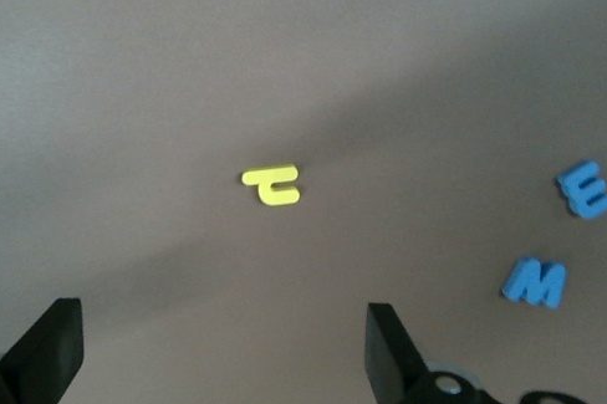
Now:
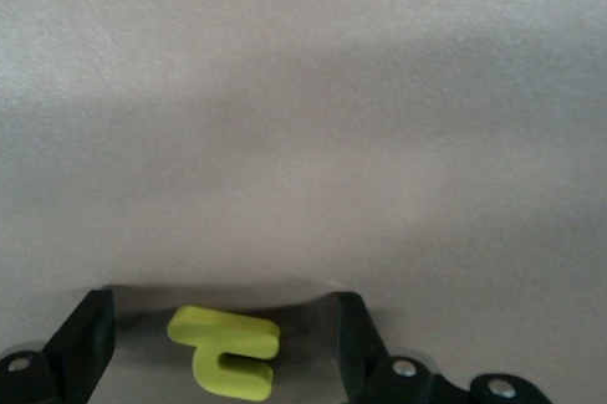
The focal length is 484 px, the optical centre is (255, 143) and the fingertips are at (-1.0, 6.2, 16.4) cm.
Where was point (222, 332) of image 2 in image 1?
[269, 175]
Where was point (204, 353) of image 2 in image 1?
[263, 186]
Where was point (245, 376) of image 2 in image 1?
[284, 192]
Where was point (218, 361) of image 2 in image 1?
[270, 188]
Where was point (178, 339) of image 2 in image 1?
[249, 183]
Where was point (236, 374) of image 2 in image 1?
[280, 192]
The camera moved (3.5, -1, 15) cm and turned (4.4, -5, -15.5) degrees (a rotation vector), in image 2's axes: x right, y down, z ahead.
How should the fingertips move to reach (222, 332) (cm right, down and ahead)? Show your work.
Same point in image 1: (269, 175)
Lens distortion: small
Without the rotation = (269, 175) rotated by (-4.4, 5, 15.5) degrees = (297, 221)
Disparity in y = 221 − 332 = -111 px
Pixels from centre = 221 − 143 = 78 px
Depth = (focal length × move down − pixels from centre × move ahead) ÷ disparity = (484 × (-1) − 78 × 15) ÷ (-111) = (-484 − 1170) ÷ (-111) = -1654 ÷ (-111) = 14.9 cm
Right of the camera = (x − centre x) × depth ÷ focal length = (222 − 255) × 14.9 ÷ 484 = -1.0 cm
Down from the camera = (y − centre y) × depth ÷ focal length = (332 − 143) × 14.9 ÷ 484 = 5.8 cm
From the fingertips = (right, down, depth) − fingertips = (-1.0, 5.8, 14.9) − (-1.0, 6.2, 16.4) = (0.0, -0.4, -1.5) cm
Between the fingers? yes
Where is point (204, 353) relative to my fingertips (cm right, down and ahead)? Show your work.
Same point in image 1: (263, 186)
Lens distortion: small
Without the rotation = (263, 186) rotated by (-4.4, 5, 15.5) degrees = (288, 230)
Disparity in y = 230 − 353 = -123 px
Pixels from centre = 230 − 143 = 87 px
Depth = (focal length × move down − pixels from centre × move ahead) ÷ disparity = (484 × (-1) − 87 × 15) ÷ (-123) = (-484 − 1305) ÷ (-123) = -1789 ÷ (-123) = 14.5 cm
Right of the camera = (x − centre x) × depth ÷ focal length = (204 − 255) × 14.5 ÷ 484 = -1.5 cm
Down from the camera = (y − centre y) × depth ÷ focal length = (353 − 143) × 14.5 ÷ 484 = 6.3 cm
From the fingertips = (right, down, depth) − fingertips = (-1.5, 6.3, 14.5) − (-1.0, 6.2, 16.4) = (-0.5, 0.1, -1.9) cm
Between the fingers? yes
